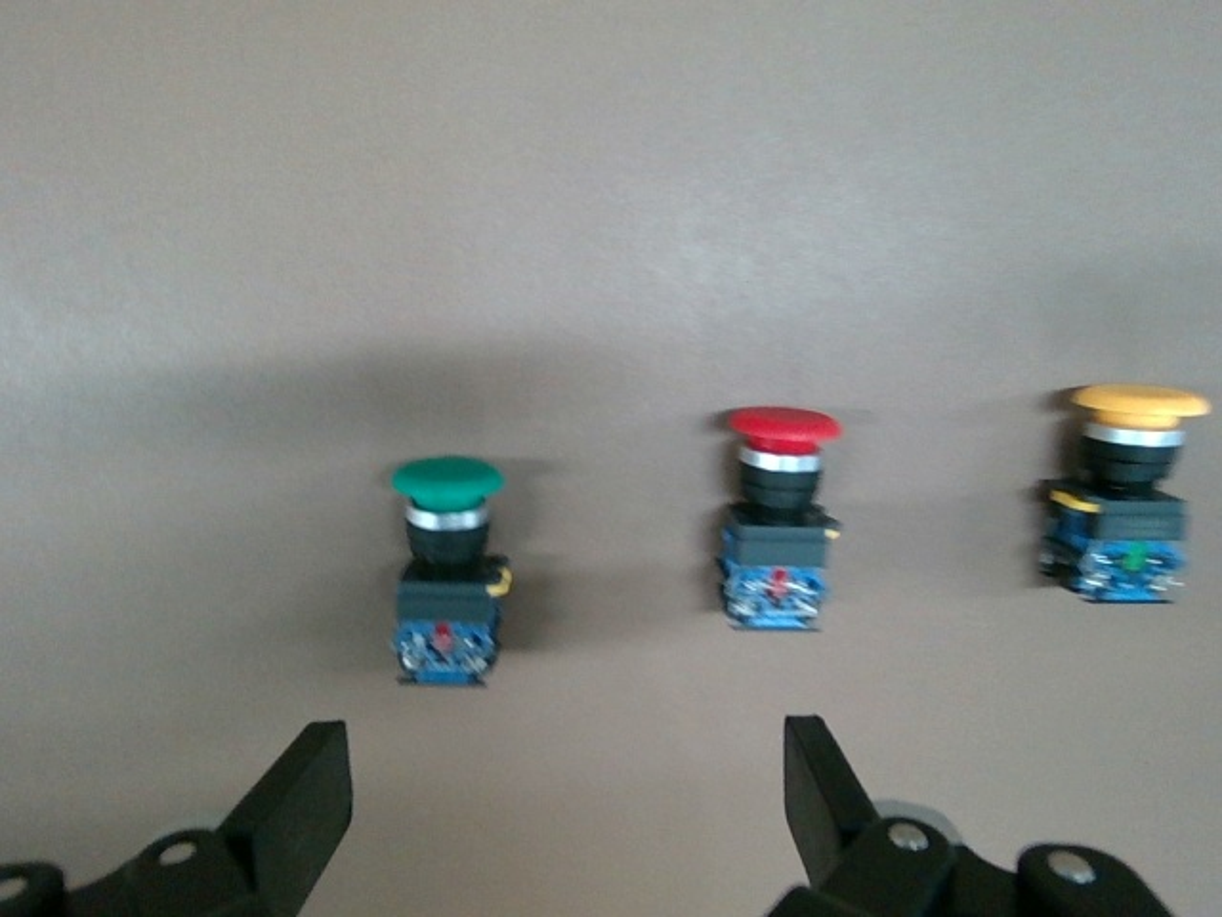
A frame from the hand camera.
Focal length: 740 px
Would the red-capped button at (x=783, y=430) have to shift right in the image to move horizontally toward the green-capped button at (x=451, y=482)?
No.
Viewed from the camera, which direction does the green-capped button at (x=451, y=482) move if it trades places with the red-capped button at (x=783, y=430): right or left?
Right.
